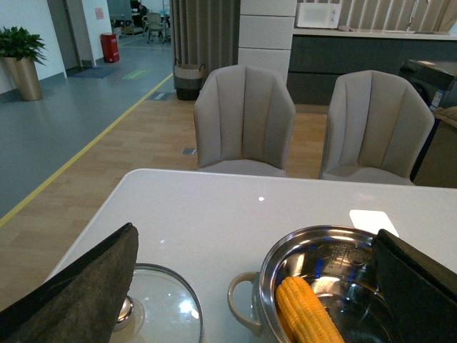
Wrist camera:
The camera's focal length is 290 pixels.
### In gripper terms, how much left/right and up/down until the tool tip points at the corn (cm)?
Right: 8.4 cm, down: 23.0 cm

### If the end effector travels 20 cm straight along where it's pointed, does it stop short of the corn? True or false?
False

